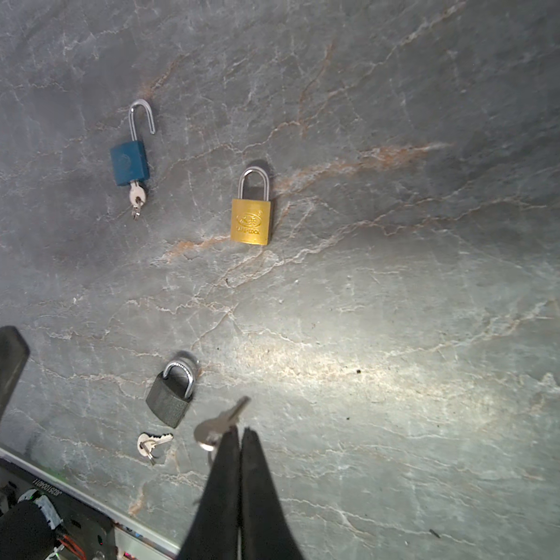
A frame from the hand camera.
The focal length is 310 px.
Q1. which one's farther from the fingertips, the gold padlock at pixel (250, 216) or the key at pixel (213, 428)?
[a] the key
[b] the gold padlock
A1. a

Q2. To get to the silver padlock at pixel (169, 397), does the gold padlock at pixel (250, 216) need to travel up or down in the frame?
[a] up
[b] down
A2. b

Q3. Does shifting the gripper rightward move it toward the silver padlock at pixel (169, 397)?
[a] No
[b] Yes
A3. a

